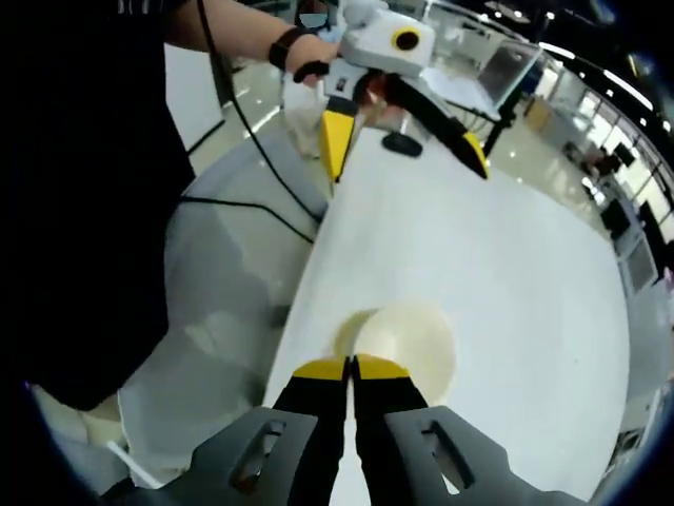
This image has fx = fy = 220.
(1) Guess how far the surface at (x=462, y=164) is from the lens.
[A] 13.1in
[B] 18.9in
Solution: B
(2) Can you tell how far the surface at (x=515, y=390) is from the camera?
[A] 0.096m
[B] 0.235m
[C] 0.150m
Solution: B
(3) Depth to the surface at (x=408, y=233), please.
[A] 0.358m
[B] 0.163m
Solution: A
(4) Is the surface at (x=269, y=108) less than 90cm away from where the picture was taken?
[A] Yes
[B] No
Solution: B
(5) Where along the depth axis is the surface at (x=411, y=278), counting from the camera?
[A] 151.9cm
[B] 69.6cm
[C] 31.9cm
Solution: C
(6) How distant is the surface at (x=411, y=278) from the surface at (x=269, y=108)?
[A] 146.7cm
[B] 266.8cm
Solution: B
